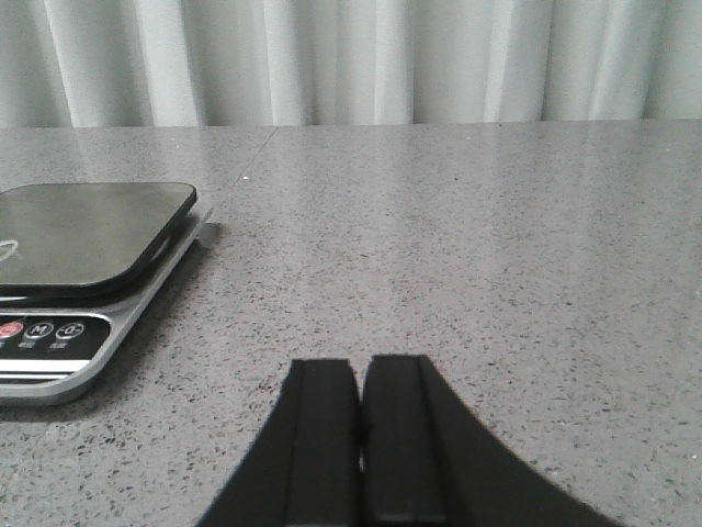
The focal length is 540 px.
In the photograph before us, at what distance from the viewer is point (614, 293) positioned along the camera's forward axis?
0.308m

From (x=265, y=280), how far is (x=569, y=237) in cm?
20.9

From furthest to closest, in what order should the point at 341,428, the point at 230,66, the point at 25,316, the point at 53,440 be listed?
the point at 230,66 → the point at 25,316 → the point at 53,440 → the point at 341,428

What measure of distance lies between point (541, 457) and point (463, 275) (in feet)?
0.461

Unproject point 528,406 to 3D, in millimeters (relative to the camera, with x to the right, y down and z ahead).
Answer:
(76, 66, 229)

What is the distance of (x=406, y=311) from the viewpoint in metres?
0.297

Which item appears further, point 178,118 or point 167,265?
point 178,118

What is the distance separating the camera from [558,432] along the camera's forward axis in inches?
8.52

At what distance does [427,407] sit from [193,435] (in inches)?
6.19

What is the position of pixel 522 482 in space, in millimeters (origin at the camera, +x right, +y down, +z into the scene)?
(22, 30, 70)

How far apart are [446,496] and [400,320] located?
21.7 centimetres

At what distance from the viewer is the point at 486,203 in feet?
1.423

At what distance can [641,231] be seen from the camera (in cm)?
37.9

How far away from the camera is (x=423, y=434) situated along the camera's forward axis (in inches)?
3.37

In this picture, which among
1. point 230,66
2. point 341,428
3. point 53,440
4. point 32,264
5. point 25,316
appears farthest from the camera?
point 230,66

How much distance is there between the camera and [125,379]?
253mm

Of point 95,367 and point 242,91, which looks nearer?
point 95,367

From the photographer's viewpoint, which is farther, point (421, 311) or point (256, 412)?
point (421, 311)

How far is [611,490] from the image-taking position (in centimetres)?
19.1

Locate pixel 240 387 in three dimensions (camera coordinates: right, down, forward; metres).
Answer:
(-0.048, 0.062, 0.245)

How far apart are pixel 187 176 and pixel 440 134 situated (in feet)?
0.954

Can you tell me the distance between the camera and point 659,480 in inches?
7.66

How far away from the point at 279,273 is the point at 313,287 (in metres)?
0.029
